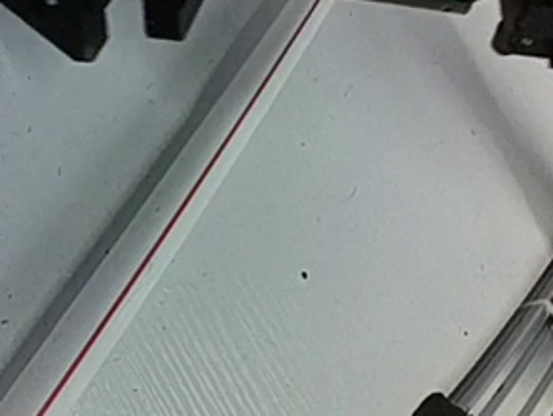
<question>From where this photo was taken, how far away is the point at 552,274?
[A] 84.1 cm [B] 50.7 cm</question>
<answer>B</answer>
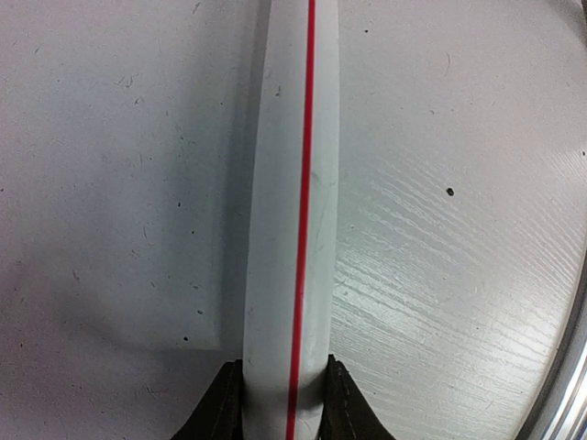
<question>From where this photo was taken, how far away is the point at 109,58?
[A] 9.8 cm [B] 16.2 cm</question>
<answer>A</answer>
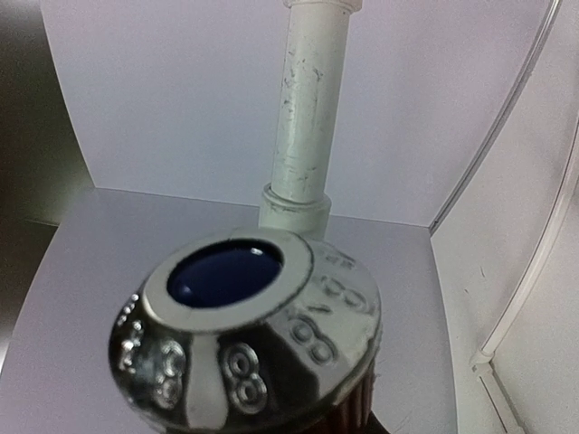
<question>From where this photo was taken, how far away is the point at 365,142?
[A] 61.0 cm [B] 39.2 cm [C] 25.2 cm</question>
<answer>A</answer>
